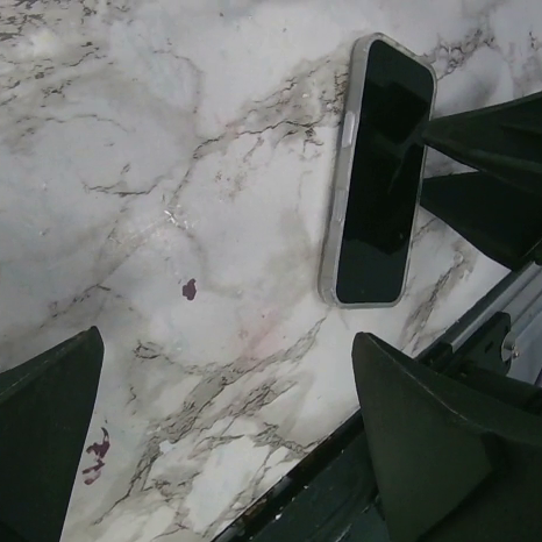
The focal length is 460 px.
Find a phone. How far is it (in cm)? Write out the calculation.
Position in the image: (389, 104)
Opposite edges: (357, 306), (398, 44)
Span in the image = √((398 - 357)² + (306 - 44)²) = 265 px
Physical span ≈ 15.0 cm
Depth = focal length × physical span / span in the image = 460 × 15.0 / 265 = 26.0 cm
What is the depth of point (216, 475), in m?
0.24
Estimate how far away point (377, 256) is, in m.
0.28
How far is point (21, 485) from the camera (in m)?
0.10
